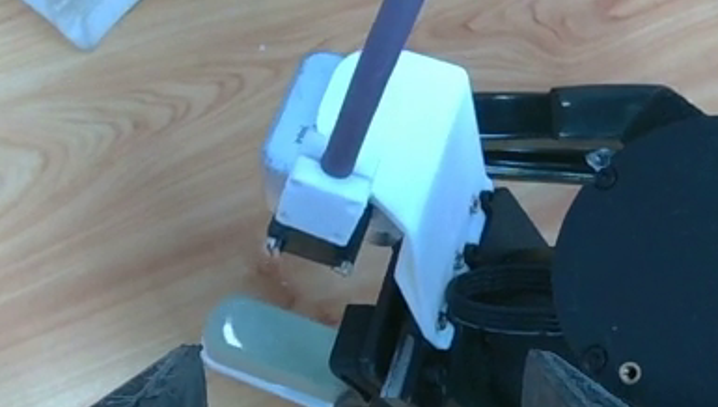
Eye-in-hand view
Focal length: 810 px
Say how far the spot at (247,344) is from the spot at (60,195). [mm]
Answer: 117
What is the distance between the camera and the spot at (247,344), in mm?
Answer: 343
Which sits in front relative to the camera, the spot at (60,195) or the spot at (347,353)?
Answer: spot at (347,353)
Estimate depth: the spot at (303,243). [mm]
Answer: 205
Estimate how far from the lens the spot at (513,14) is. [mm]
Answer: 449
